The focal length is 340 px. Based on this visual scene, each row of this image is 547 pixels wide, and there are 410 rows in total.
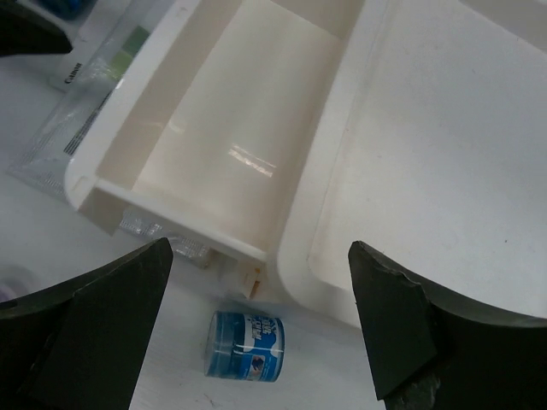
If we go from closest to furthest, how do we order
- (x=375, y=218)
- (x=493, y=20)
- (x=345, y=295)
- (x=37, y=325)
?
(x=37, y=325) < (x=345, y=295) < (x=375, y=218) < (x=493, y=20)

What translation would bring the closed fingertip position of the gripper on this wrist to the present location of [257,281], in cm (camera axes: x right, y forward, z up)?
(-0.5, 8.5, -3.3)

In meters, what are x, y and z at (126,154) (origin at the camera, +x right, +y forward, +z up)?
(-0.088, 0.199, 0.033)

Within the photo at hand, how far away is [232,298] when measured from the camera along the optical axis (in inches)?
15.29

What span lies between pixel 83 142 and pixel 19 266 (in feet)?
0.828

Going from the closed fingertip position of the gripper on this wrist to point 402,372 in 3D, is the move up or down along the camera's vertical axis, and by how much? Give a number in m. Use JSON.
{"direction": "down", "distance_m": 0.028}

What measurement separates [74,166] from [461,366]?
0.180 meters

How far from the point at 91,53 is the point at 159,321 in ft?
1.076

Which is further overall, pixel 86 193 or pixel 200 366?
pixel 200 366

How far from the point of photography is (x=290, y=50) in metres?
0.296

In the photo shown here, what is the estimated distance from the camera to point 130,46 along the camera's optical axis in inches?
16.11

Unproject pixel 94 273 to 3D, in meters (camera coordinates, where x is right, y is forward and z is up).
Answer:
(-0.055, 0.102, -0.020)

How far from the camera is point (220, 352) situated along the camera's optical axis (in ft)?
1.032

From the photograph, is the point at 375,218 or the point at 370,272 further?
the point at 375,218

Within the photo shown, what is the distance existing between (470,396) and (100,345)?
89 millimetres

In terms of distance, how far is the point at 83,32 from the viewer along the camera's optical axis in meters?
0.403

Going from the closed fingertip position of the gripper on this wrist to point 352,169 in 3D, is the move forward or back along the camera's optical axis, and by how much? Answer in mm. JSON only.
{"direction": "forward", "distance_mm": 41}

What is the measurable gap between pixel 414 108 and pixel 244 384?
12.87 inches

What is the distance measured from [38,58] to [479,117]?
46.7 cm

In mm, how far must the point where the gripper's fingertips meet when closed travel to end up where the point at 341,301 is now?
46

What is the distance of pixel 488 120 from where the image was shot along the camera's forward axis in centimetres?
22.7

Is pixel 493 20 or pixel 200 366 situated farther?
pixel 200 366

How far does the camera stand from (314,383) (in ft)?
1.278

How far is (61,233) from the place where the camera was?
1.176 ft

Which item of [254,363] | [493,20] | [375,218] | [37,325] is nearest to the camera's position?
[37,325]

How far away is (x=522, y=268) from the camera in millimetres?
206

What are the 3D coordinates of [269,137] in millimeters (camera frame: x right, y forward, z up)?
(-3, 268, 58)
